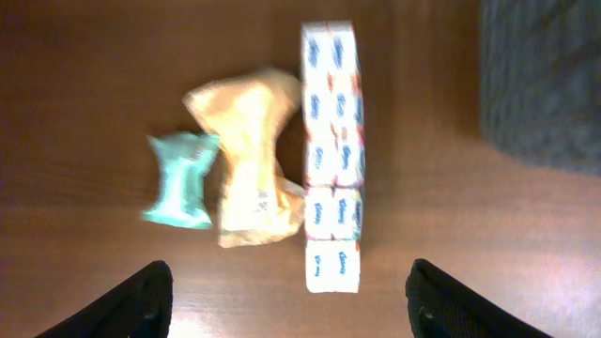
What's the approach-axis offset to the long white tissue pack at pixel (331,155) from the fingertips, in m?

Approx. 0.226 m.

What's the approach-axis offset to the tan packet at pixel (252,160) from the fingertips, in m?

Approx. 0.269 m.

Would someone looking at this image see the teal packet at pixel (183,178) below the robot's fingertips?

No.

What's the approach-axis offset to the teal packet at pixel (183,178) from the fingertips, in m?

Approx. 0.257 m.

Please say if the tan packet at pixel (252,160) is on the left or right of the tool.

Left.

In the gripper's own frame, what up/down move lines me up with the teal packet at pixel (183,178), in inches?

Down 4.0 in.

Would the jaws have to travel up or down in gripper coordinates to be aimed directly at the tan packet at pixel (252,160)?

Down.

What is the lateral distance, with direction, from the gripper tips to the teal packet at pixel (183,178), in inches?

Left 5.7 in.

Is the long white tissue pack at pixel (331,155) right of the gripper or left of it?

Right.

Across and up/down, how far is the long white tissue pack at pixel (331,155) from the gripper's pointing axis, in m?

Right 0.031 m, down 0.056 m.

